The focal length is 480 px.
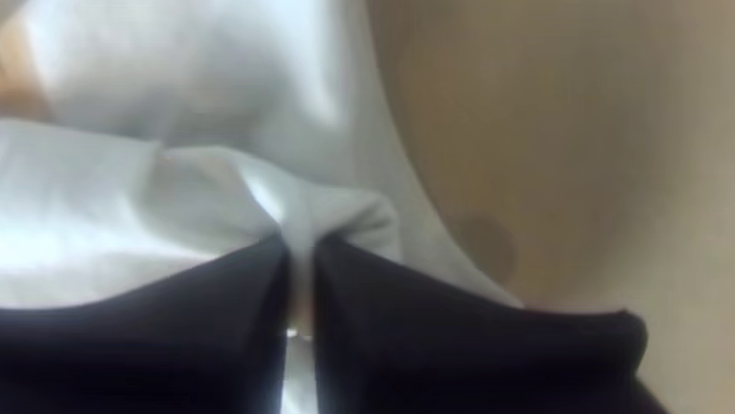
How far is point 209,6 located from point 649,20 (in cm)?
13.7

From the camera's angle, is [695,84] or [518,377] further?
[695,84]

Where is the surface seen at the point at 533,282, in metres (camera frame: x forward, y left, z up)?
(0.137, -0.050, -0.024)

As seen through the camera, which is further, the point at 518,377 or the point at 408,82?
the point at 408,82

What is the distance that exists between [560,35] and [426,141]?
5.4 cm

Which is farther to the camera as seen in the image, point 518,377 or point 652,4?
point 652,4

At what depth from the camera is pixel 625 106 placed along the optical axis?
0.131 m

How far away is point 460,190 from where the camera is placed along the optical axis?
138 millimetres

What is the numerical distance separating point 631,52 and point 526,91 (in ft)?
0.129

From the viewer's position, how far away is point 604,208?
133 mm

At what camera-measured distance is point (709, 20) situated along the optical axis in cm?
12.5

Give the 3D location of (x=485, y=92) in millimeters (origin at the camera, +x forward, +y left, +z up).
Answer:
(136, -35, 33)

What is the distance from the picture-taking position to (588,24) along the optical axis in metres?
0.131

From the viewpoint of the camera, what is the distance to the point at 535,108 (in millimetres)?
135

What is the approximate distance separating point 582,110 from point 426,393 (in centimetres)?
11.5

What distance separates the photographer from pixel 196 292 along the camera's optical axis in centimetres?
6.8

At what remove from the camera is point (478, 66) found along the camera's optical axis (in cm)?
13.6

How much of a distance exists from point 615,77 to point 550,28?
1.02 inches

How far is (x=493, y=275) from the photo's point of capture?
138 millimetres

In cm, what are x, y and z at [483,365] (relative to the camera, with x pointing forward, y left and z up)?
(4.4, -1.1, -1.6)

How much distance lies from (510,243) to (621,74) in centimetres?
6.3
